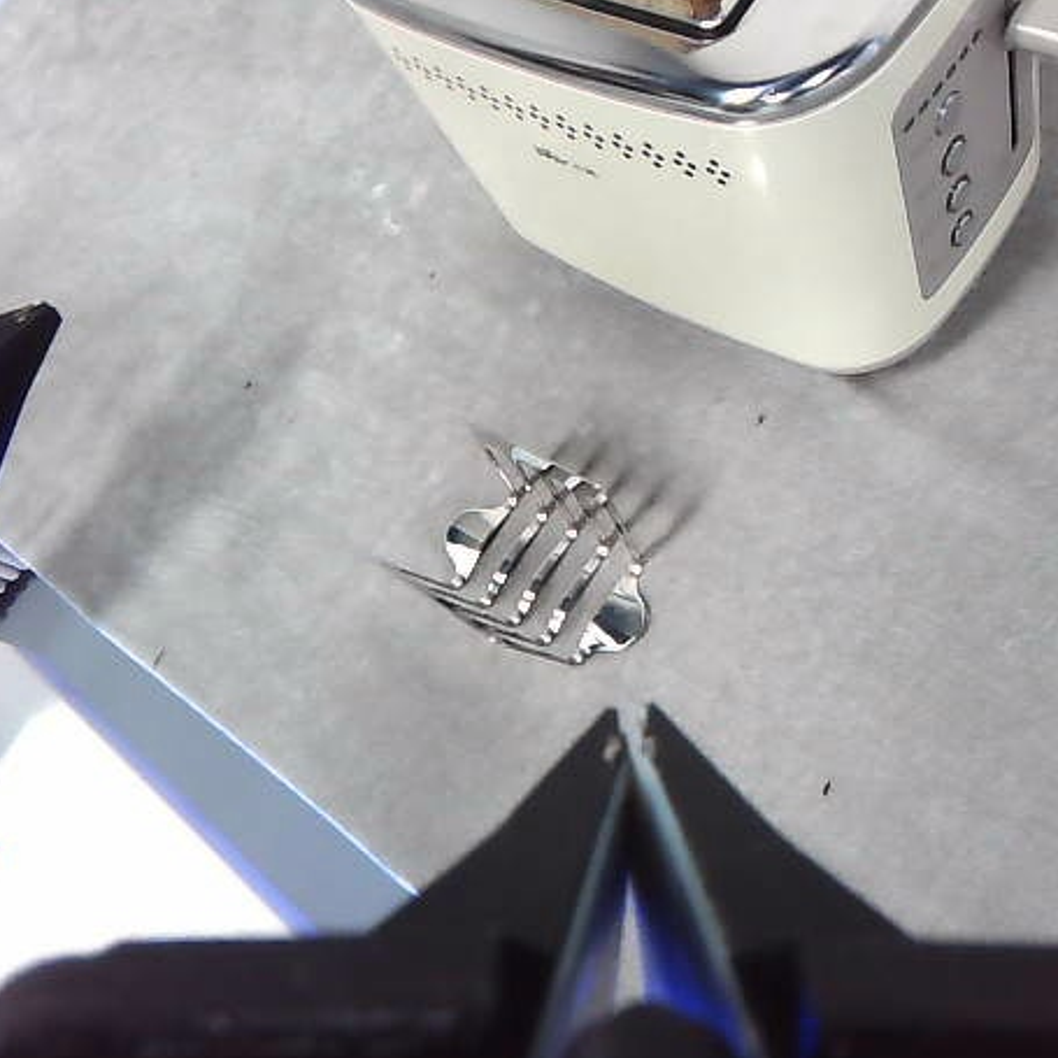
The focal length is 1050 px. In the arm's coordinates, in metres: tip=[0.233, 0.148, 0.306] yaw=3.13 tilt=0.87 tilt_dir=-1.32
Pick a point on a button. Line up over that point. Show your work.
Button: pixel (952, 105)
Spot straight below the gripper: (871, 965)
Gap right in the picture ≈ 0.061 m
Gap up in the picture ≈ 0.250 m
Picture right, in the arm's axes = (cos(yaw), sin(yaw)) = (cos(3.13), sin(3.13)) = (-1.000, 0.012)
Picture up, in the arm's axes = (-sin(yaw), cos(yaw)) = (-0.012, -1.000)
Move = gap right * picture right + gap up * picture up = 0.061 * (-1.000, 0.012) + 0.250 * (-0.012, -1.000) = (-0.064, -0.249) m
Target = tip + move = (0.233, 0.148) + (-0.064, -0.249) = (0.169, -0.101) m
Length of the move = sqrt((-0.064)^2 + (-0.249)^2) = 0.257 m
Lined up before the move (within 0.02 m)? 0.257 >= 0.02, so no
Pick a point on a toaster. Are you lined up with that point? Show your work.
Toaster: pixel (791, 161)
Spot straight below the gripper: (871, 965)
Gap right in the picture ≈ 0.010 m (as if seen from straight overhead; perspective puts the point's pixel left of the landing spot)
Gap up in the picture ≈ 0.219 m
Picture right, in the arm's axes = (cos(yaw), sin(yaw)) = (cos(3.13), sin(3.13)) = (-1.000, 0.012)
Picture up, in the arm's axes = (-sin(yaw), cos(yaw)) = (-0.012, -1.000)
Move = gap right * picture right + gap up * picture up = 0.010 * (-1.000, 0.012) + 0.219 * (-0.012, -1.000) = (-0.013, -0.219) m
Target = tip + move = (0.233, 0.148) + (-0.013, -0.219) = (0.220, -0.071) m
Length of the move = sqrt((-0.013)^2 + (-0.219)^2) = 0.219 m
Lined up (within 0.02 m)? 0.219 >= 0.02, so no
